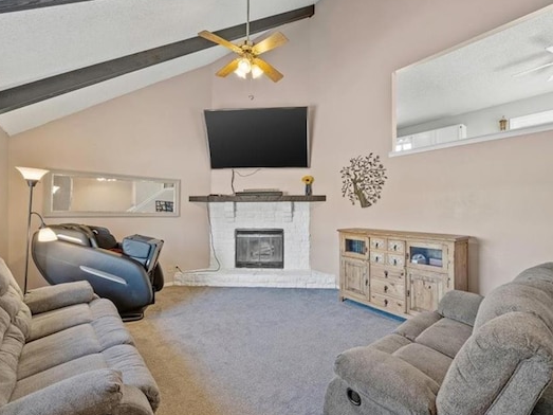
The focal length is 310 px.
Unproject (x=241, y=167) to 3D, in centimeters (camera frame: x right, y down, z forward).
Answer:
(-57, -67, 533)

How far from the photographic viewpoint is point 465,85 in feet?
12.6

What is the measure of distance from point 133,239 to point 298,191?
257 centimetres

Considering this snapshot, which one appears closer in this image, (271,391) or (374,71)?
(271,391)

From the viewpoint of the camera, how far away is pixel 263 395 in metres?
2.12

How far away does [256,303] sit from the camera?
13.5 ft

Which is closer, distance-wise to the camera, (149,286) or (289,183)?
(149,286)

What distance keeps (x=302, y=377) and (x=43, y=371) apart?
1.58 metres

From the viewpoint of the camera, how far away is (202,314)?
3.73 metres

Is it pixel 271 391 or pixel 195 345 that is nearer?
pixel 271 391

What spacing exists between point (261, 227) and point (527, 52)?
4.17m

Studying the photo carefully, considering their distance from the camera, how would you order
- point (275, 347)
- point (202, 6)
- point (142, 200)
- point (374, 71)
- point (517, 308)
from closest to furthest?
point (517, 308) < point (275, 347) < point (202, 6) < point (374, 71) < point (142, 200)

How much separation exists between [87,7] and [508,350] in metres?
3.19

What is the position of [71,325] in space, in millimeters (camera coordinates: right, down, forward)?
(-1440, 833, 2330)

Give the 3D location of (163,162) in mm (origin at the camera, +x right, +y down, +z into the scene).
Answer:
(-1785, -717, 5125)

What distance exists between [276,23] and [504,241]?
459 centimetres

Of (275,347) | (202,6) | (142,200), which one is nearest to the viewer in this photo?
(275,347)

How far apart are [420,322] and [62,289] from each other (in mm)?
2931

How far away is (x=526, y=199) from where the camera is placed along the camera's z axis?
2706 millimetres

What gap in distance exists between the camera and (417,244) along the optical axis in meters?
3.26

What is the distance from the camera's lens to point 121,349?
189 cm

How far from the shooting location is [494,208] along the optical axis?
2945 mm

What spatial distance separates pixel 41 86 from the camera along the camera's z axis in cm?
315
